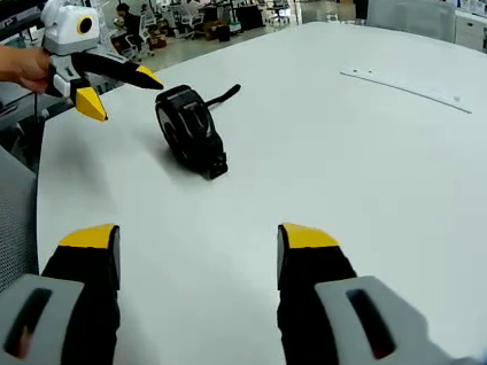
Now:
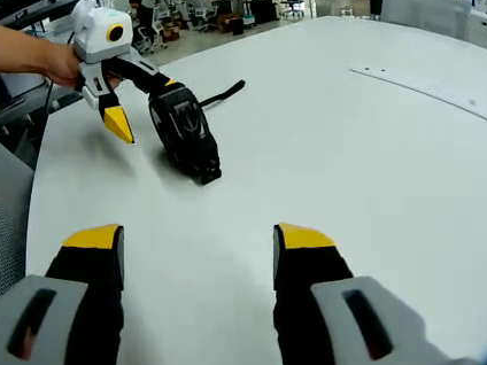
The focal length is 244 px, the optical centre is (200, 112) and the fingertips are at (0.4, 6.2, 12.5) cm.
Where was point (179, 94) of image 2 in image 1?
[186, 96]
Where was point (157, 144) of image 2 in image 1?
[163, 143]
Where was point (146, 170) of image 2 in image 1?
[154, 168]
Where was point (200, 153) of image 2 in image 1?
[206, 150]
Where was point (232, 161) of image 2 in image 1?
[235, 160]
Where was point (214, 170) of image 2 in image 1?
[221, 165]
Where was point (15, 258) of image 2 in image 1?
[25, 264]
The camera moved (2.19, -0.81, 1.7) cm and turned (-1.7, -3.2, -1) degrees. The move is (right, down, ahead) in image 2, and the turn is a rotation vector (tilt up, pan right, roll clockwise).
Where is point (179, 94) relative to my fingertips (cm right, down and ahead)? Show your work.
Match in image 1: (186, 96)
Lens distortion: small
Without the rotation = (186, 96) rotated by (1.7, 3.2, 1) degrees = (200, 89)
Disparity in x = 200 - 179 = 21 px
Pixels from centre = 200 - 200 = 0 px
Depth = (focal length × move right - pixels from centre × move ahead) / disparity = (244 × 2.19 - 0 × 1.7) / 21 = (534.36 - 0) / 21 = 534.36 / 21 = 25.4 cm
Right of the camera = (x - centre x) × depth / focal length = (179 - 200) × 25.4 / 244 = -2.2 cm
Down from the camera = (y - centre y) × depth / focal length = (94 - 112) × 25.4 / 244 = -1.9 cm
Offset = (right, down, depth) - fingertips = (-2.2, -1.9, 25.4) - (0.4, 6.2, 12.5) = (-2.6, -8.1, 12.9) cm
If I closed now, would that point be between the fingertips? no
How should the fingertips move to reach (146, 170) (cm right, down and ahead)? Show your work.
Match in image 1: (154, 168)
Lens distortion: small
Without the rotation = (154, 168) rotated by (1.7, 3.2, 1) degrees = (167, 159)
Disparity in x = 167 - 146 = 21 px
Pixels from centre = 167 - 200 = -33 px
Depth = (focal length × move right - pixels from centre × move ahead) / disparity = (244 × 2.19 - (-33) × 1.7) / 21 = (534.36 - (-56.1)) / 21 = 590.46 / 21 = 28.1 cm
Right of the camera ≈ -6.5 cm
Down from the camera ≈ 7.0 cm
Offset = (right, down, depth) - fingertips = (-6.5, 7.0, 28.1) - (0.4, 6.2, 12.5) = (-6.9, 0.8, 15.6) cm
If I closed now, would that point be between the fingertips? no
